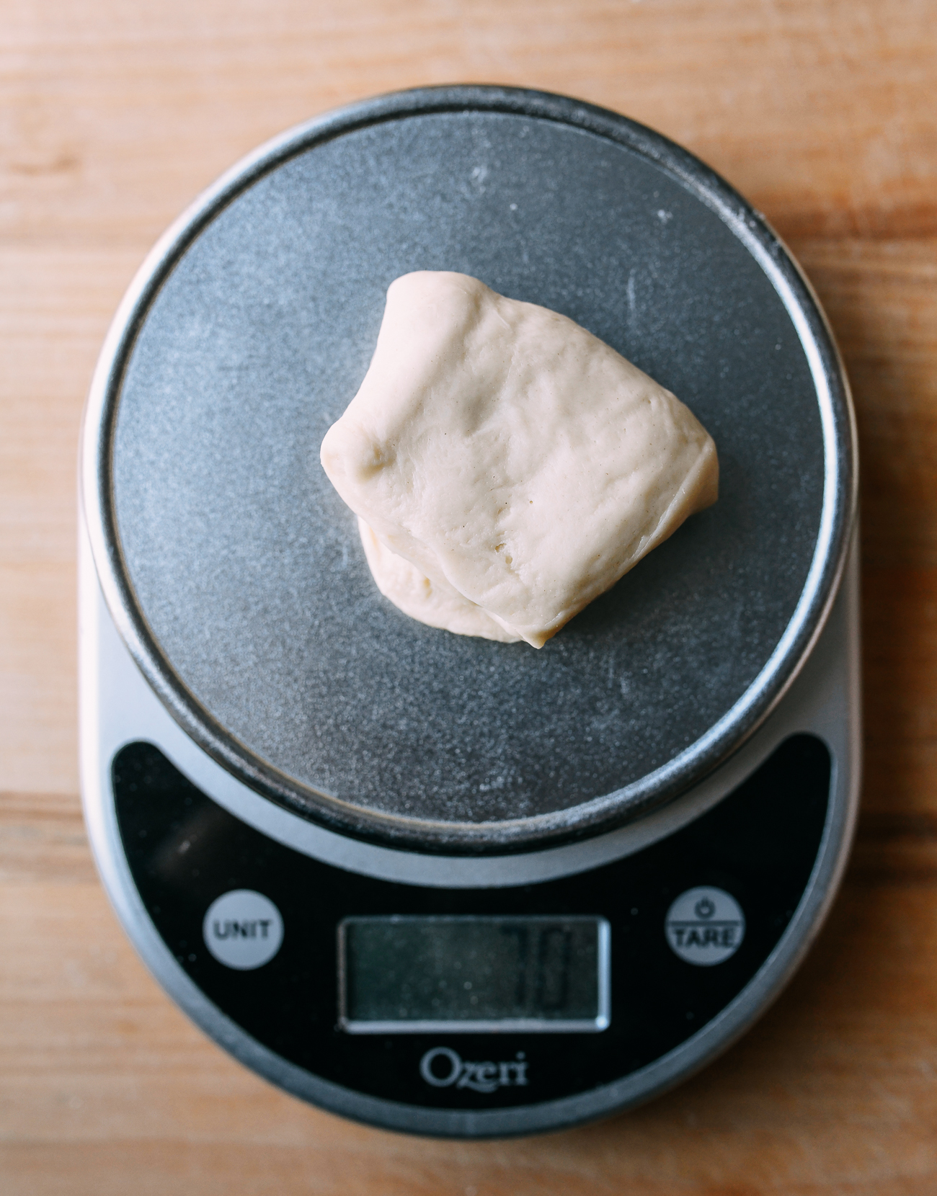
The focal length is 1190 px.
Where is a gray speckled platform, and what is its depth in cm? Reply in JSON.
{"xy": [299, 545], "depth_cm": 26.9}
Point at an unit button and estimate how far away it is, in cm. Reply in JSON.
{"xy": [243, 929], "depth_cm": 28.7}
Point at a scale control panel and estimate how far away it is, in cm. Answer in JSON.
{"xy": [471, 944], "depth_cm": 28.4}
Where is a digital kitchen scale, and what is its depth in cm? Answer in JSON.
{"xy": [425, 753], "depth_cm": 26.7}
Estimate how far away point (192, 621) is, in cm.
26.9
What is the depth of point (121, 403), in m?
0.27
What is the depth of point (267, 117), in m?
0.32
